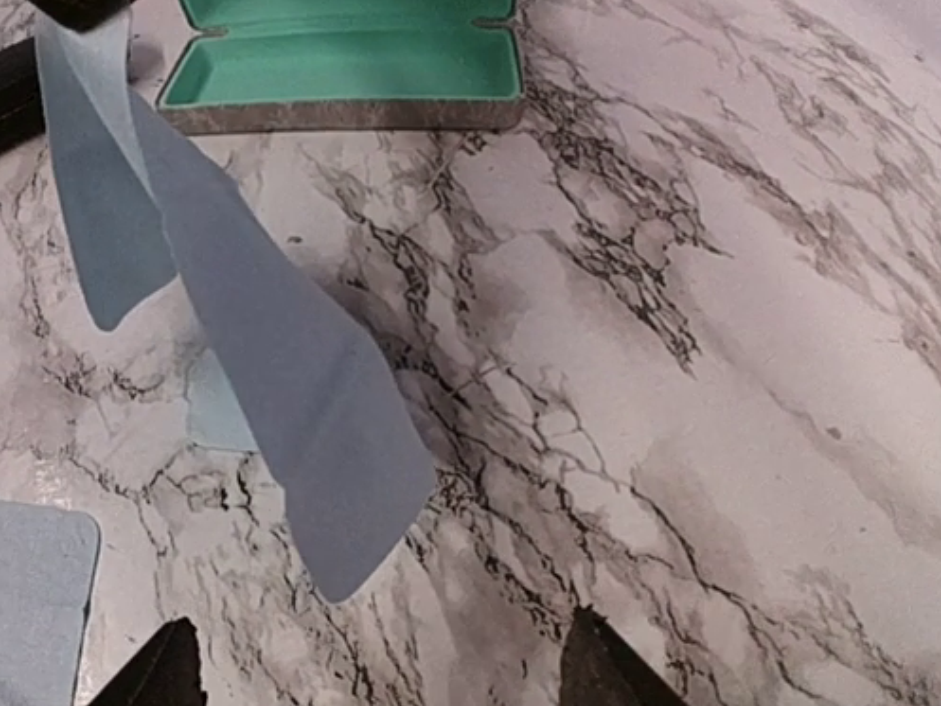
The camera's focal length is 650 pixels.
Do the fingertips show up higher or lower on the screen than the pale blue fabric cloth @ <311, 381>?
lower
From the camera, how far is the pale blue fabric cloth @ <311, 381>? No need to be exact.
5 inches
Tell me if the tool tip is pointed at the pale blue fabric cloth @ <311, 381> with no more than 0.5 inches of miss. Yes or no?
no
